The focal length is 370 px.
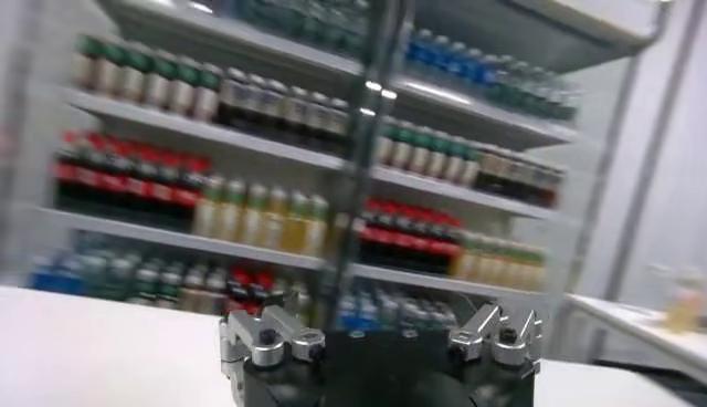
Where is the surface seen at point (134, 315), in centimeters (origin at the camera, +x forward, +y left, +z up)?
(48.5, 29.4, -14.2)

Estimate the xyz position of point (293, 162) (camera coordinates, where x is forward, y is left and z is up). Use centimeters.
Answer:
(151.7, 25.1, 19.7)

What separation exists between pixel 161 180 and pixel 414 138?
893 mm

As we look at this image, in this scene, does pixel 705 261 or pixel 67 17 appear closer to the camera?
pixel 67 17

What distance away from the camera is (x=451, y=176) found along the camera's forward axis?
4.673 ft

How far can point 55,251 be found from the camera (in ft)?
3.833

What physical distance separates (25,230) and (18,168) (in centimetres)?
21.5

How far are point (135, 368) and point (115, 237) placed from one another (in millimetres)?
1172

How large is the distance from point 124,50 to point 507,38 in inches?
57.93

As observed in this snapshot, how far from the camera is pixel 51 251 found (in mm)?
1159

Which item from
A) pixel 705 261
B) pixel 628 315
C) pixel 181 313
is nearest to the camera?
pixel 181 313

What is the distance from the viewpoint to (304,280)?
1.437 metres

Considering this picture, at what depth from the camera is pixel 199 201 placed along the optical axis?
1.193m

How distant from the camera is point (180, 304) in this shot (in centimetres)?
119.4

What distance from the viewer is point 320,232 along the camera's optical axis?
1294 millimetres

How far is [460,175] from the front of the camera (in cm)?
143.4

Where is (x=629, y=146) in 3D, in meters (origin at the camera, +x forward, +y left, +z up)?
(2.319, -1.769, 0.403)

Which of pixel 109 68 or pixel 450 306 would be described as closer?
pixel 109 68

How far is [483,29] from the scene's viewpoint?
1.534 meters

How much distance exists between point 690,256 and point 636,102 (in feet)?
3.904

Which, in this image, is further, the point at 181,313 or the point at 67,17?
the point at 67,17

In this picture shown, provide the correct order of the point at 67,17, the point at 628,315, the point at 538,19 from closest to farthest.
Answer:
the point at 67,17
the point at 628,315
the point at 538,19

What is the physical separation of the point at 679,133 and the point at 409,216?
2251 millimetres
